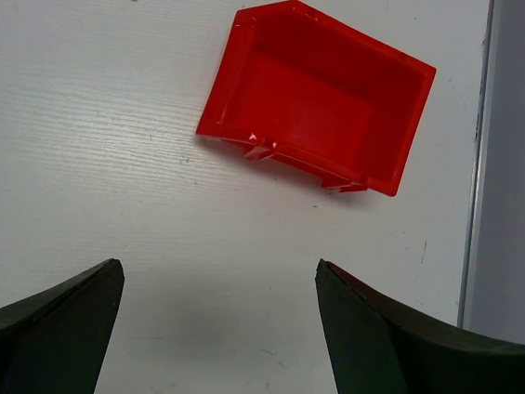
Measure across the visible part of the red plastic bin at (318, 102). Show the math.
Actual span: about 18.4 cm
Edge pixels: (222, 58), (414, 135)
Apparent span = sqrt((414 - 222)^2 + (135 - 58)^2) = 207 px
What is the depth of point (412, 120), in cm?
31.4
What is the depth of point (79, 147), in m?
0.337
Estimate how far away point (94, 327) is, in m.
0.120
